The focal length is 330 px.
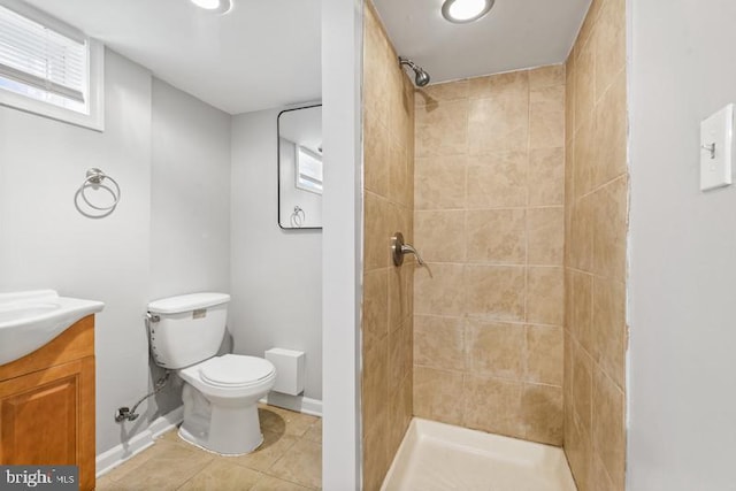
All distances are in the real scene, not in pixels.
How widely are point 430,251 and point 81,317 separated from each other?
5.29 ft

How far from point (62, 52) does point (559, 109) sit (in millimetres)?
2407

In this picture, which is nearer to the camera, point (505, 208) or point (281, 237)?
point (505, 208)

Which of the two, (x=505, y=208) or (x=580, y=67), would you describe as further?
(x=505, y=208)

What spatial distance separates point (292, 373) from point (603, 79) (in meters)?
2.20

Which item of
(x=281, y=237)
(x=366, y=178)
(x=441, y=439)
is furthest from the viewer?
(x=281, y=237)

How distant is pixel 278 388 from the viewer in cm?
225

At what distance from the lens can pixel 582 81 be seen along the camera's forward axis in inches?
53.4

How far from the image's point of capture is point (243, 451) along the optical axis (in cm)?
183

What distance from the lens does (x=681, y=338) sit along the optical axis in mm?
645

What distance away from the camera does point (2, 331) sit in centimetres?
102

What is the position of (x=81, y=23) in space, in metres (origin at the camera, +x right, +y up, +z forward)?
(-1.30, 1.01, 1.50)

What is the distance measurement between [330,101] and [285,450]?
1.85 m

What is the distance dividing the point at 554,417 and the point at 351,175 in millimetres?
1616

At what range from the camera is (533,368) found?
5.63 ft

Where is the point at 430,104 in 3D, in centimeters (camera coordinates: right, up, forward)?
(35, 80, 187)

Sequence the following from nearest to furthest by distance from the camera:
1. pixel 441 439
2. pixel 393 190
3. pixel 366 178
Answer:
1. pixel 366 178
2. pixel 393 190
3. pixel 441 439

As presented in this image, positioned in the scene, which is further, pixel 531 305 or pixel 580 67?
pixel 531 305

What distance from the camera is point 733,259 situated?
1.63 ft

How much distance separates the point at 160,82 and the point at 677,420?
2.66 metres

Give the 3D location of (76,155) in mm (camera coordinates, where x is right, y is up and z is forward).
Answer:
(-1385, 426, 1571)

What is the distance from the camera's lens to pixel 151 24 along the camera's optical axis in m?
1.51

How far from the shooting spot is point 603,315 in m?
1.09
